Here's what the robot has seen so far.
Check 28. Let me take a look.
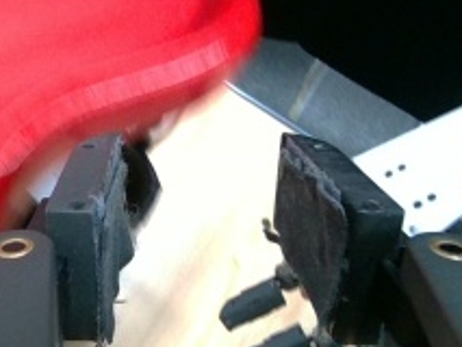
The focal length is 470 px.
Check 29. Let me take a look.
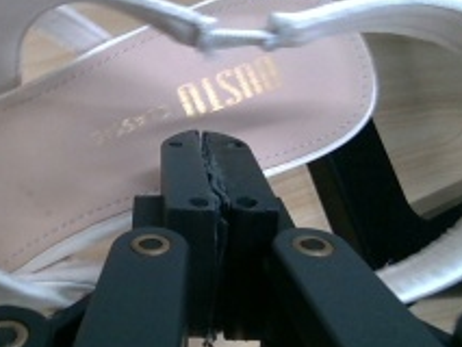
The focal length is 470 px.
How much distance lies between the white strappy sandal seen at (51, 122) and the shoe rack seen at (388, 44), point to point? Approx. 20.5 cm.
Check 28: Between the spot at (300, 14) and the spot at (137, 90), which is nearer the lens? The spot at (137, 90).
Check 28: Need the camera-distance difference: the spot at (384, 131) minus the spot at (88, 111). Approx. 147.0 cm.
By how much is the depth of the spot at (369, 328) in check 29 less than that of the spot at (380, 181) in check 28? 18.9 cm.
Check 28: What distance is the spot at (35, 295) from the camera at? Approx. 6.0 cm.
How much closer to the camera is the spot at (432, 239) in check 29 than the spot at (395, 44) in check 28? 104.8 cm.
